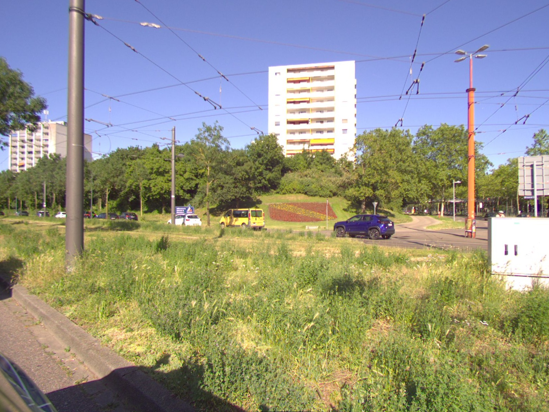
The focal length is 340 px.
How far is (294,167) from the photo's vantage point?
58974mm

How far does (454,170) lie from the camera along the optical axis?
6648 centimetres

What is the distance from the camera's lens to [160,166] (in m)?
53.1

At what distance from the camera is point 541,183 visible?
28018 mm

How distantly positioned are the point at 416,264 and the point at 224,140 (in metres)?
18.0

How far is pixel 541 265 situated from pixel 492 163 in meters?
74.1

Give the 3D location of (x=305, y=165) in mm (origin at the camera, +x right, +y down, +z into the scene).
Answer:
(5534, -6977, 60125)

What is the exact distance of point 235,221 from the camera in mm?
31039

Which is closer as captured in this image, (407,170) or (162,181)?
(162,181)

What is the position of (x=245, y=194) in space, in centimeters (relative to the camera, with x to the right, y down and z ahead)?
(-368, -141, 4479)

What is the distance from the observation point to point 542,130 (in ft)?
171

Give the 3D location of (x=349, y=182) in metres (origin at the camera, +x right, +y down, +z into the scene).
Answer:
(11.70, -3.50, 52.89)

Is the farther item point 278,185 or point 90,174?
point 278,185

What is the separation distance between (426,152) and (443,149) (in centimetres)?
348

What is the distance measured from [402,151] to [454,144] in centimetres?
1056

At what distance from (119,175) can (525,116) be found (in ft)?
129

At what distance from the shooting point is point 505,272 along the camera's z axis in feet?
20.7

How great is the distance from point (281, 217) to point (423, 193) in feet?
125

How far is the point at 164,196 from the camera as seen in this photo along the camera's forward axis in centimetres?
5658

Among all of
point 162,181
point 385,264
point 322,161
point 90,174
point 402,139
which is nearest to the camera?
point 385,264

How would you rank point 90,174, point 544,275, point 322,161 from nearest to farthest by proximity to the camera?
point 544,275
point 90,174
point 322,161

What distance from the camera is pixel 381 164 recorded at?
142ft

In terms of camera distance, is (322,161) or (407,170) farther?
(407,170)
